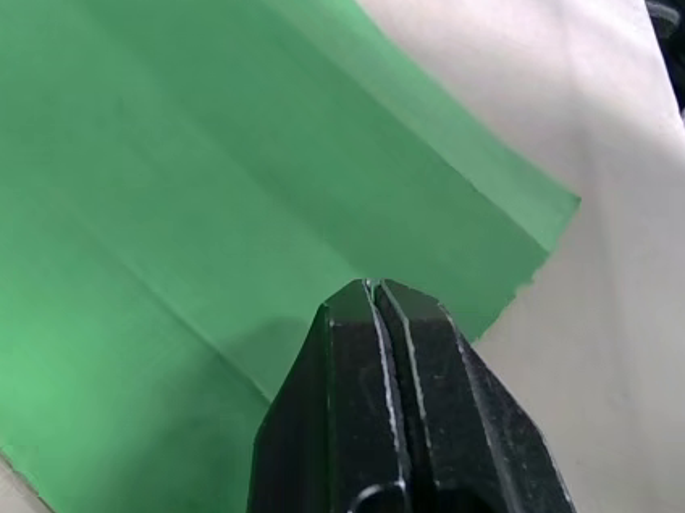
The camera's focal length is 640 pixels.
(1) How far does point (404, 292) lie from the point of view of this shot? Report lengths in mm. No need to be exact. Reply in plain English.
Solution: The scene depth at point (404, 292) is 82 mm.
(2) From the camera's viewpoint, is point (598, 404) closer in than point (60, 500)?
Solution: No.
(3) Estimate depth: point (131, 452). Report lengths in mm. No need to be exact. Reply in plain English.
Solution: The range from the camera to point (131, 452) is 85 mm.
(4) What's the distance from my viewpoint to point (307, 207)? Report lengths in mm. No need to be exact. Reply in plain English.
Solution: In this image, the depth of point (307, 207) is roughly 123 mm.
(5) What is the depth value of point (57, 116)? Report lengths in mm. No need to be exact. Reply in plain English.
Solution: Relative to the camera, point (57, 116) sits at a depth of 112 mm.
(6) How far is point (684, 239) from where the picture was taken? Report lengths in mm. No need to be exact. Reply in plain English.
Solution: Along the camera's viewing axis, point (684, 239) is 185 mm out.
(7) How far is point (684, 239) to point (404, 292)? Report lengths in mm. No need to be exact. Reply in plain English.
Solution: Taking depth into account, point (684, 239) and point (404, 292) are 137 mm apart.
